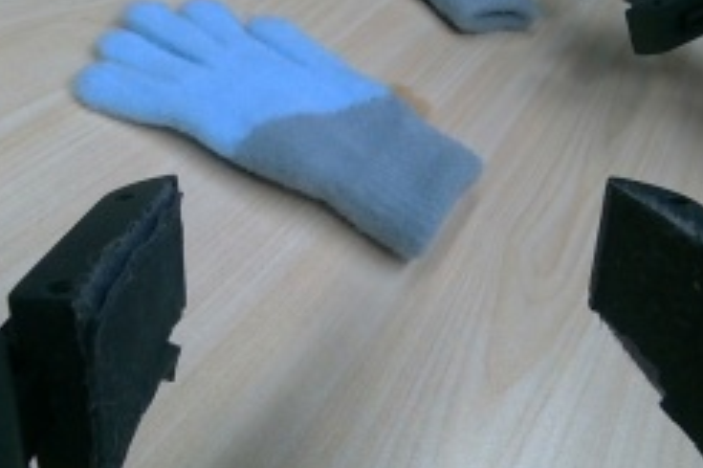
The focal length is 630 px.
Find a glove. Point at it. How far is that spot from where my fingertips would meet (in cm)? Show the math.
Where the fingertips would meet: at (388, 219), depth ≈ 11.4 cm
Glove: at (228, 81), depth ≈ 21.0 cm
Ahead = object depth - fingertip depth = 21.0 - 11.4 = 9.6 cm
Right of the fingertips ≈ -4.6 cm
Down from the fingertips ≈ -4.0 cm
Total distance = √(ahead² + right² + down²) = √(9.6² + (-4.6)² + (-4.0)²) = 11.4 cm
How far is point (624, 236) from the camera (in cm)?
9.1
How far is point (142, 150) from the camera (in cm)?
19.2
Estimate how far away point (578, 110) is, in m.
0.29
